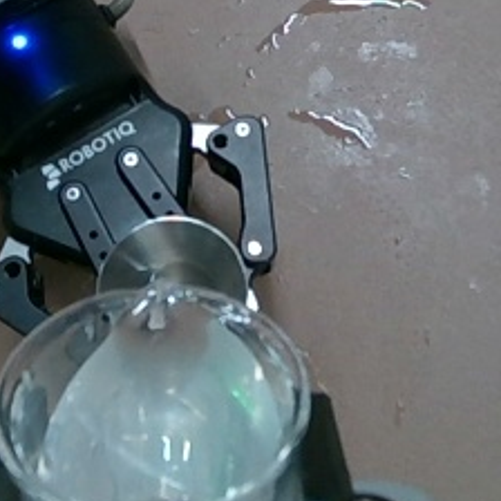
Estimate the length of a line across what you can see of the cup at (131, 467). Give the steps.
Physical size ≈ 4.6 cm
Edges: (5, 467), (300, 467)
Size in pixels = 300 - 5 = 295 px
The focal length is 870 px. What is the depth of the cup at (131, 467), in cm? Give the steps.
Depth = focal length * physical size / size in pixels = 870 * 4.6 / 295 = 13.6 cm
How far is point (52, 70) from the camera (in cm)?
28.2
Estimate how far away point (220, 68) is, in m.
0.431
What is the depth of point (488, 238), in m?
0.383
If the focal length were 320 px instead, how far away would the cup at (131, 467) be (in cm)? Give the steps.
Depth = focal length * physical size / size in pixels = 320 * 4.6 / 295 = 5.0 cm
